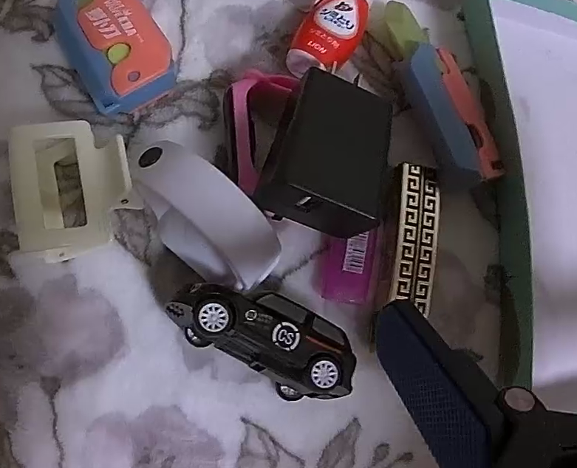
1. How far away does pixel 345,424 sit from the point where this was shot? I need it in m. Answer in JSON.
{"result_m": 0.180}
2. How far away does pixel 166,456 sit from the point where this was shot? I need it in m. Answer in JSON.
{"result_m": 0.163}
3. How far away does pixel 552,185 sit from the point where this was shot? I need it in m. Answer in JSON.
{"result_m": 0.219}
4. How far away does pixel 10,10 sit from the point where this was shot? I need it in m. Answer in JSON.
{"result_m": 0.181}
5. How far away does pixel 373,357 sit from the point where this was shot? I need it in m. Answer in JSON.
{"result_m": 0.187}
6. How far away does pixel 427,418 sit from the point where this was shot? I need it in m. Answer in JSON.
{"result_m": 0.091}
